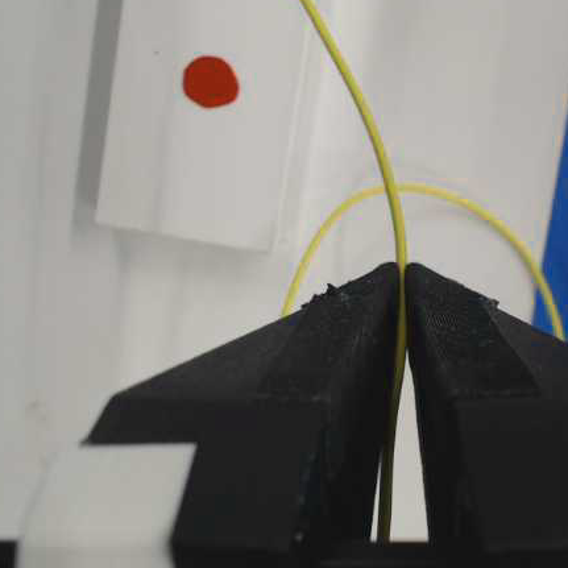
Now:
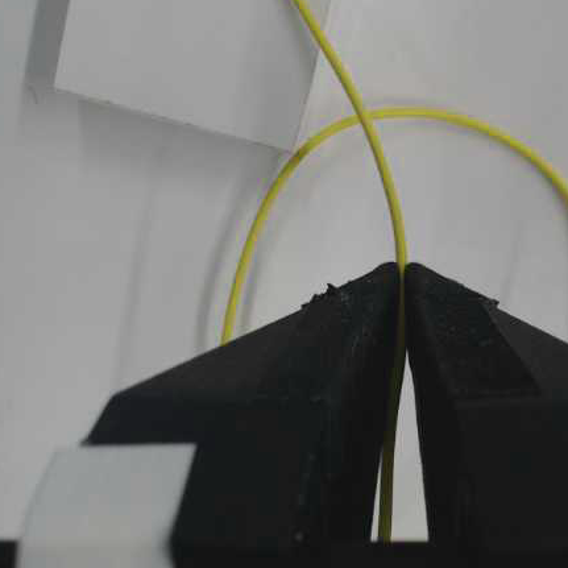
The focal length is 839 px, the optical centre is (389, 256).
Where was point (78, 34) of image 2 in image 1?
[110, 184]
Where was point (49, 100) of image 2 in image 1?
[91, 231]
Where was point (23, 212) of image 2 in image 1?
[76, 315]
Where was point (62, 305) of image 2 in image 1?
[110, 382]
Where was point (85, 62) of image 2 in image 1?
[116, 203]
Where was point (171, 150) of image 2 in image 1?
[183, 259]
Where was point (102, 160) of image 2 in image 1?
[132, 271]
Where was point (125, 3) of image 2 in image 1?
[142, 159]
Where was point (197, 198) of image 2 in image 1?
[205, 292]
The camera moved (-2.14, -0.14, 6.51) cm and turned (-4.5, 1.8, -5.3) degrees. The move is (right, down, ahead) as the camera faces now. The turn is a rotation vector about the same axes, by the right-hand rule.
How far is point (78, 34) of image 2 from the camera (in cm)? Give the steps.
Match in image 1: (110, 184)
Lens distortion: small
With the camera's turn undone = (110, 184) rotated by (4.5, -1.8, 5.3) degrees = (88, 89)
Shift in y = 89 - 34 = 55 px
Pixels from centre = 89 - 256 = -167 px
Depth = (focal length * move down - pixels from centre * move ahead) / shift = (839 * (-0.14) - (-167) * 6.51) / 55 = (-117.46 - (-1087.17)) / 55 = 969.71 / 55 = 17.6 cm
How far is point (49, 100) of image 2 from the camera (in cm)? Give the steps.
Match in image 1: (91, 231)
Lens distortion: small
With the camera's turn undone = (91, 231) rotated by (4.5, -1.8, 5.3) degrees = (66, 135)
Shift in y = 135 - 100 = 35 px
Pixels from centre = 135 - 256 = -121 px
Depth = (focal length * move down - pixels from centre * move ahead) / shift = (839 * (-0.14) - (-121) * 6.51) / 35 = (-117.46 - (-787.71)) / 35 = 670.25 / 35 = 19.1 cm
